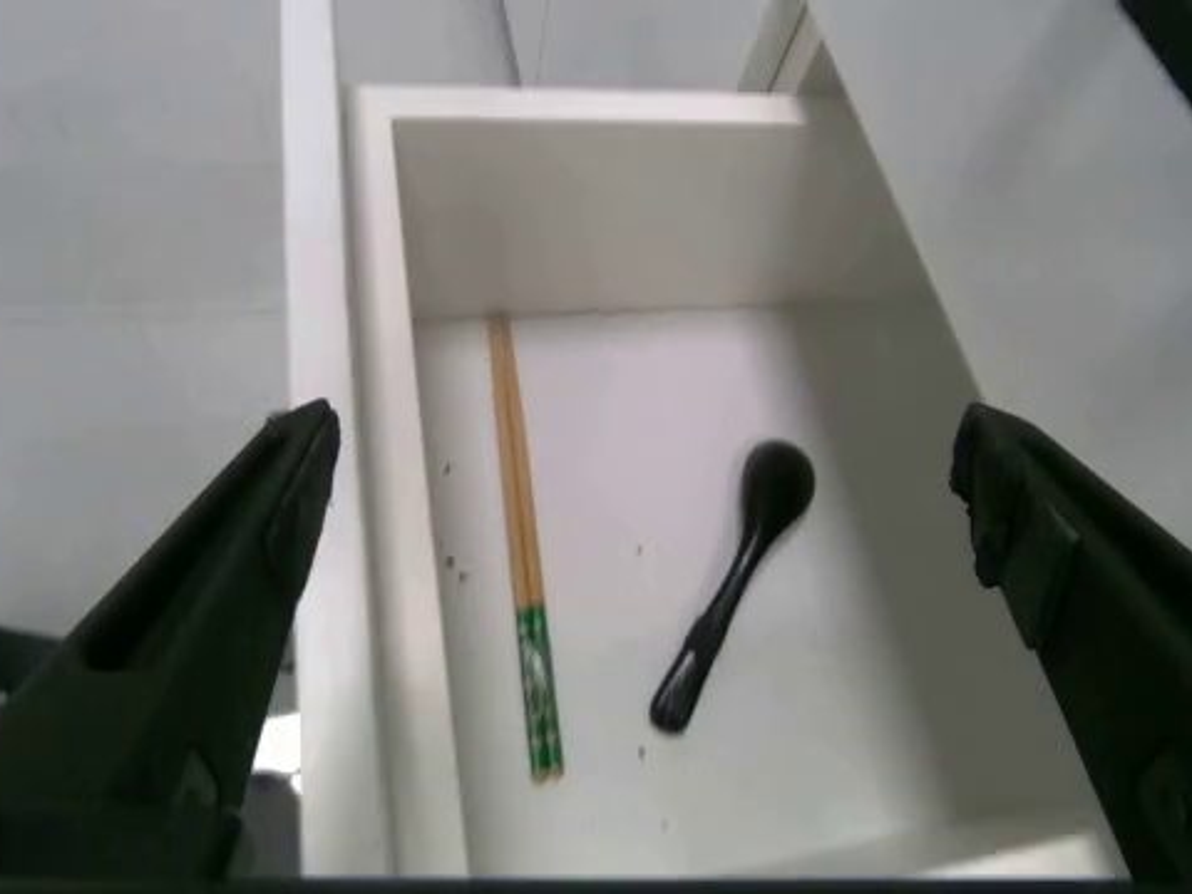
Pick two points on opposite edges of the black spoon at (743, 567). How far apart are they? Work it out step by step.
Real size: about 14.7 cm
Endpoints: (679, 732), (792, 445)
Size in pixels = sqrt((792 - 679)^2 + (732 - 445)^2) = 308 px
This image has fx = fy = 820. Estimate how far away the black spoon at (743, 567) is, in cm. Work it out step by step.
Distance from the camera = focal length * real size / size in pixels = 820 * 14.7 / 308 = 39.1 cm
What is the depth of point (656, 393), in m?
0.427
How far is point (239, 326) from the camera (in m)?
0.753
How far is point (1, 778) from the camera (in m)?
0.063
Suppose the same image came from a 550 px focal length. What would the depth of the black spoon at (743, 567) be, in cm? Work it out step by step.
Distance from the camera = focal length * real size / size in pixels = 550 * 14.7 / 308 = 26.2 cm
